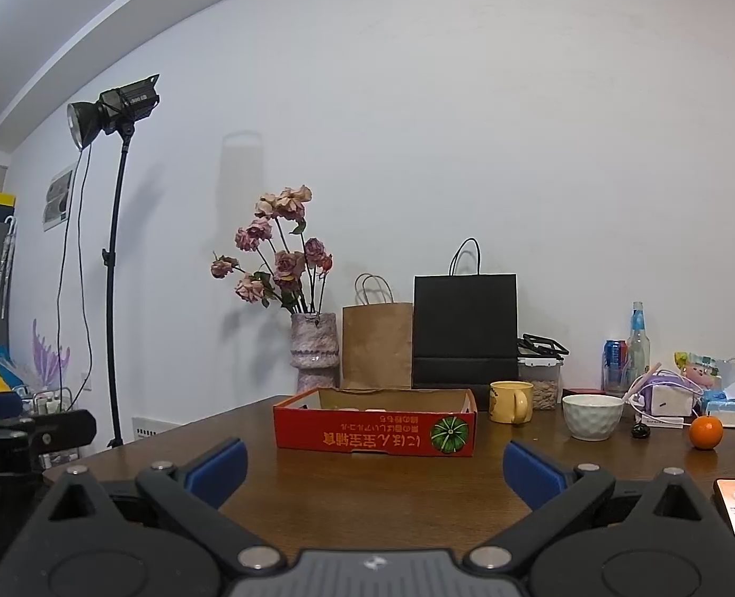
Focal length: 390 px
Q: Has pixel <359, 382> got more than 59 cm of space between it and the camera?
A: yes
Q: hey which is further back, pixel <652, 465> or pixel <635, 93>
Tell me briefly.
A: Farther: pixel <635, 93>
Q: depth of pixel <644, 118>
In cm, please. No need to be exact. Tell me briefly.
A: 89 cm or so.
Q: distance from camera to pixel <136, 398> (cm)? No need to be exact. Tell me briefly.
A: The camera is 141 cm from pixel <136, 398>.
Q: How distant is pixel <644, 118> from pixel <415, 492> (cm)? No need to be exact. Tell me briefly.
A: It's about 121 cm.
Q: Judging by depth only, is pixel <415, 492> nearer to the viewer than pixel <573, 254>?
A: yes
Q: Say how far pixel <635, 93> is from pixel <359, 382>. In cm, please. No need to be exact. Tell me briefly.
A: About 124 cm, straight-line.
